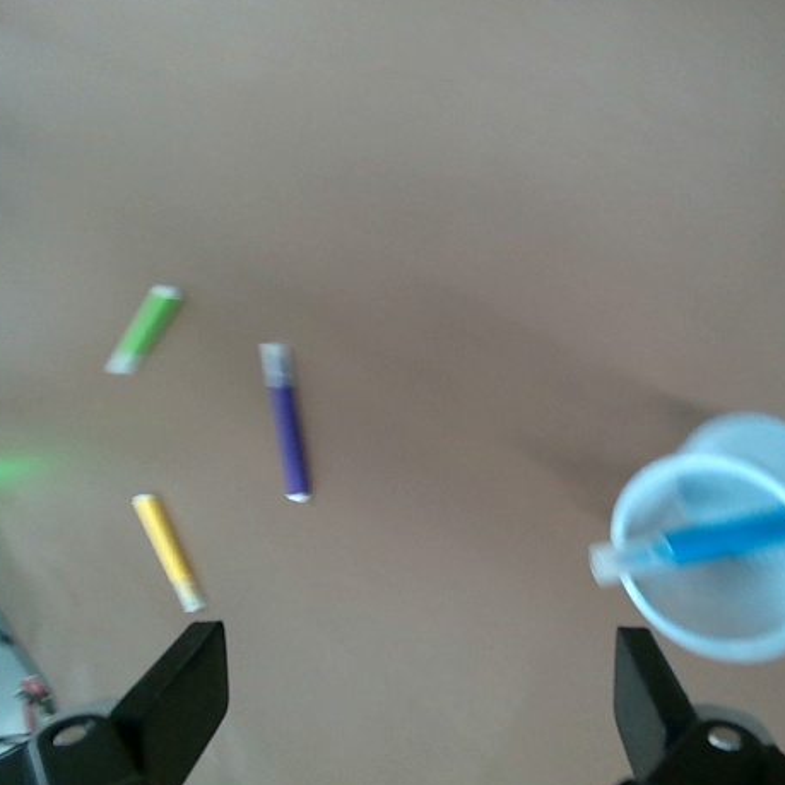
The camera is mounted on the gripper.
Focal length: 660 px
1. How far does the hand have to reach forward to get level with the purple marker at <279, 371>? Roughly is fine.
~38 cm
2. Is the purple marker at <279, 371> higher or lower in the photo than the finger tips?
higher
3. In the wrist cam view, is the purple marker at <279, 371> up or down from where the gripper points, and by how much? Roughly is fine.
4 cm up
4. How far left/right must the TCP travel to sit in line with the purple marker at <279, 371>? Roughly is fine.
14 cm to the left
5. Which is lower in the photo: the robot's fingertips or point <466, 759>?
point <466, 759>
